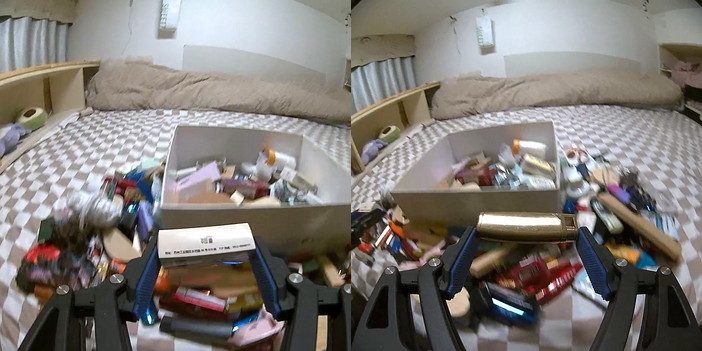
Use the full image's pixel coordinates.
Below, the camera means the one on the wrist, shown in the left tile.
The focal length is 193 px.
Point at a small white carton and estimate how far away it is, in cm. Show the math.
Pixel: (205, 244)
Opposite edges: (158, 248), (254, 241)
Span in the image = √((254 - 158)² + (248 - 241)²) = 96 px
Physical span ≈ 5.4 cm
Depth = focal length × physical span / span in the image = 193 × 5.4 / 96 = 10.9 cm
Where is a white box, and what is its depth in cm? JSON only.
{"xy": [269, 218], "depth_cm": 19.5}
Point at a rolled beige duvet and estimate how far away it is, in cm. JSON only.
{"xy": [222, 93], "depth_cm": 97.8}
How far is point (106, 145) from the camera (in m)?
0.543
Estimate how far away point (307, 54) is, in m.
1.057
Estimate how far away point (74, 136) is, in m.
0.575
